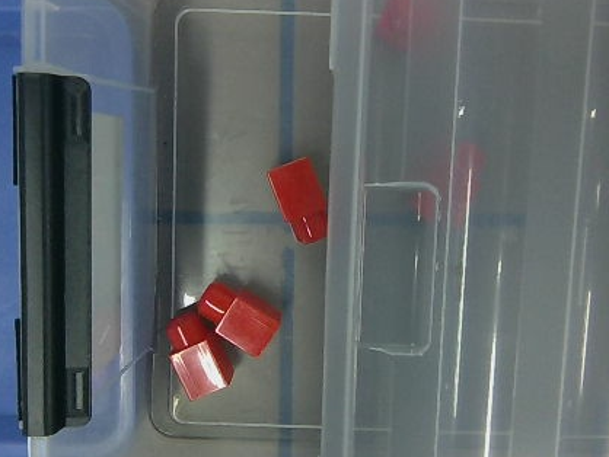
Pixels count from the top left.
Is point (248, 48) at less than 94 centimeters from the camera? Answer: Yes.
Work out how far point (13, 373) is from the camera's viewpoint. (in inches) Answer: About 19.9 inches.
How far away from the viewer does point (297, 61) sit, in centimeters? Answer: About 48.0 centimeters.
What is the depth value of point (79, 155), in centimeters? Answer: About 32.7 centimeters.
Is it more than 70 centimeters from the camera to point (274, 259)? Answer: No.
